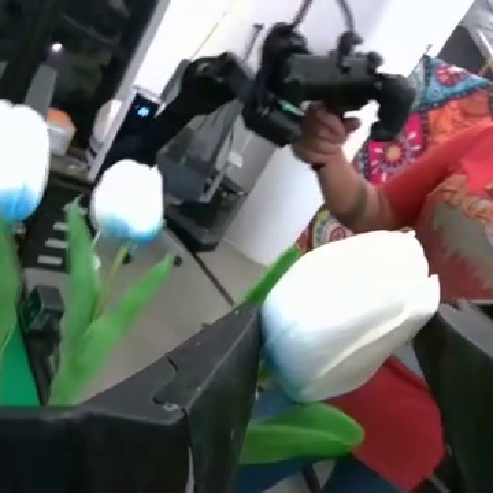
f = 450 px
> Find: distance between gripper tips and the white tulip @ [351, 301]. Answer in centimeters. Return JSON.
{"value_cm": 1.2}
